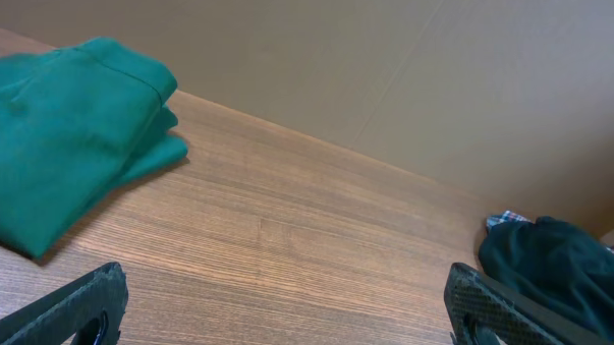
Determine whether the green cloth at pixel (67, 119) is within 10 centimetres of the end-effector fingertips. Yes or no? Answer: no
